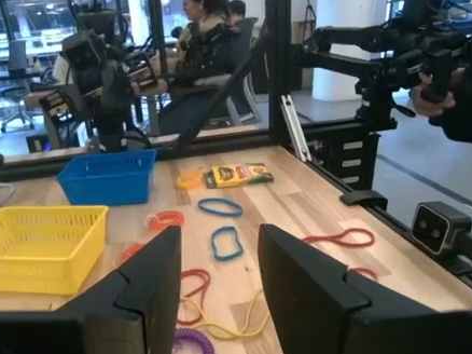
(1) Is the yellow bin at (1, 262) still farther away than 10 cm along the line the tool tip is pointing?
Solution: yes
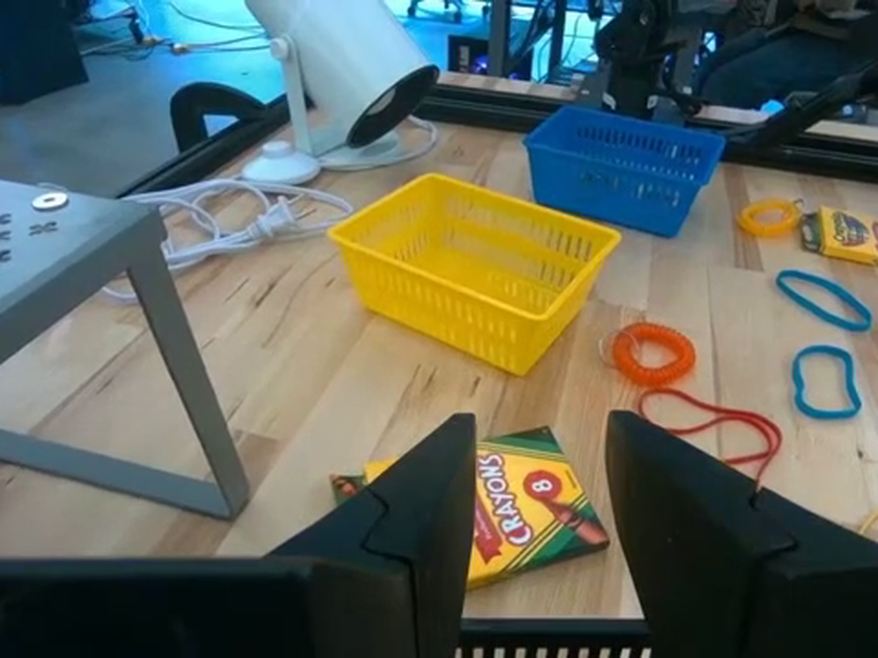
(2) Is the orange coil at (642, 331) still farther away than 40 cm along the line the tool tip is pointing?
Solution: no
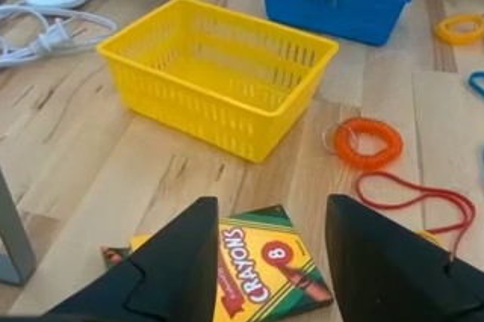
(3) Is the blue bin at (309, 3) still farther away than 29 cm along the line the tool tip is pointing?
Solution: yes
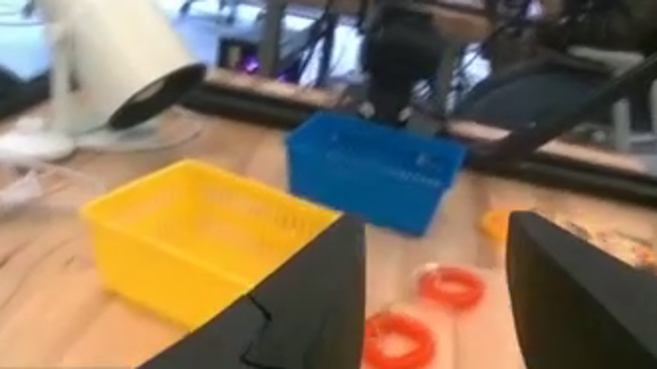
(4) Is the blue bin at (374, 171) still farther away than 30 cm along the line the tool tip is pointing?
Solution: yes
